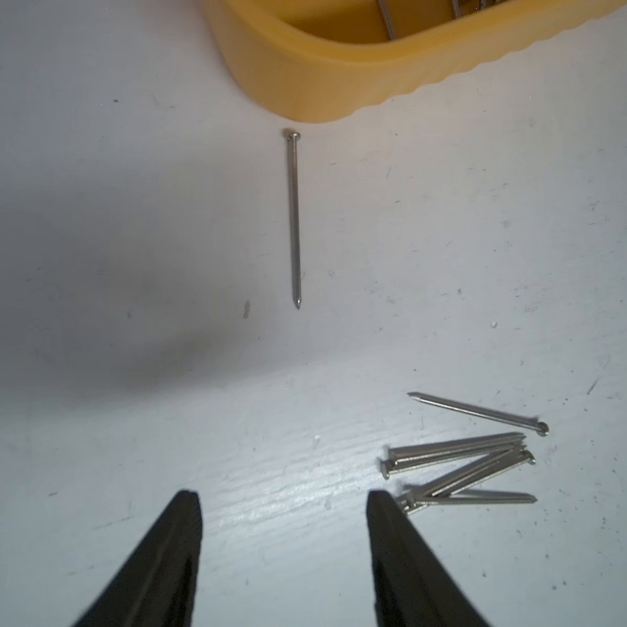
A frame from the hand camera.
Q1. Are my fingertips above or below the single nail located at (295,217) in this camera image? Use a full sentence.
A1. The fingertips appear below the single nail located at (295,217) in the camera image.

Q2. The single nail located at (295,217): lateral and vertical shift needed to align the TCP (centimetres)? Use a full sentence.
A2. Move 0.3 centimetres to the right and 4.9 centimetres up to align with the single nail located at (295,217).

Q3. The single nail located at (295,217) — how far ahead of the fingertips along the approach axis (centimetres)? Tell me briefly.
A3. Still 10.2 centimetres.

